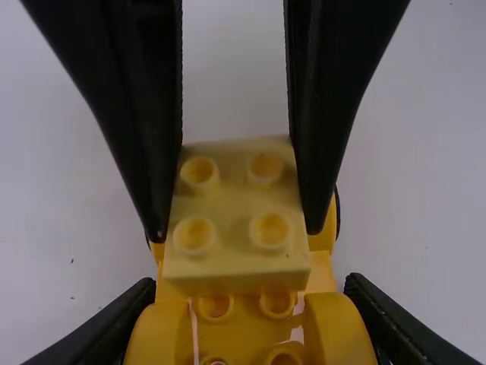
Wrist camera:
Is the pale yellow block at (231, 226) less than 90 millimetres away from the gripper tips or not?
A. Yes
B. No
A
